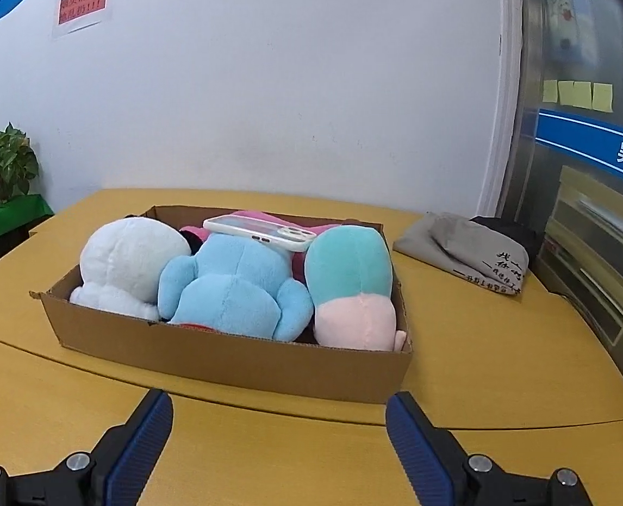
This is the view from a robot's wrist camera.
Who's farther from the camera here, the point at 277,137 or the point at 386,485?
point at 277,137
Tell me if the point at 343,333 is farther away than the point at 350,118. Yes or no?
no
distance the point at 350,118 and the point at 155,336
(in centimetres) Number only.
85.5
